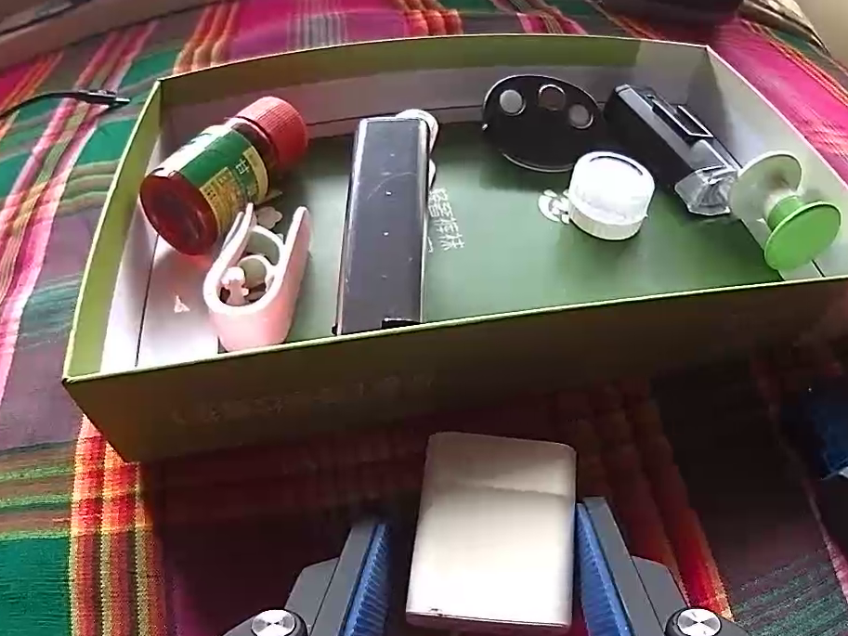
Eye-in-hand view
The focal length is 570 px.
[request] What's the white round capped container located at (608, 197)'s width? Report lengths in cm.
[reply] My estimate is 2.7 centimetres.
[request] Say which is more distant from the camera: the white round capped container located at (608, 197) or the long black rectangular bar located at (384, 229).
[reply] The white round capped container is farther.
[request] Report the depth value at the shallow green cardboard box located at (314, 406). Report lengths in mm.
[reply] Around 124 millimetres.
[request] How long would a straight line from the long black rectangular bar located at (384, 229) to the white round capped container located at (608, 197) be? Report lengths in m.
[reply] Somewhere around 0.075 metres.
